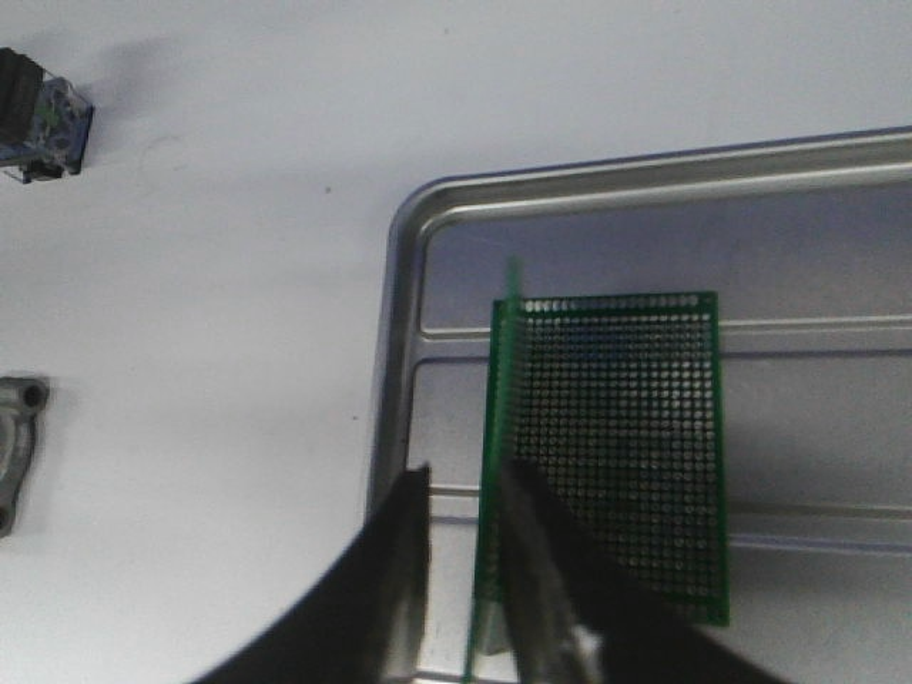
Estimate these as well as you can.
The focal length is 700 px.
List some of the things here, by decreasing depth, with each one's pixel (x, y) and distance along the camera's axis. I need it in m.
- gray metal part: [22, 399]; 0.232 m
- green mesh grid: [616, 401]; 0.177 m
- metal tray: [805, 247]; 0.175 m

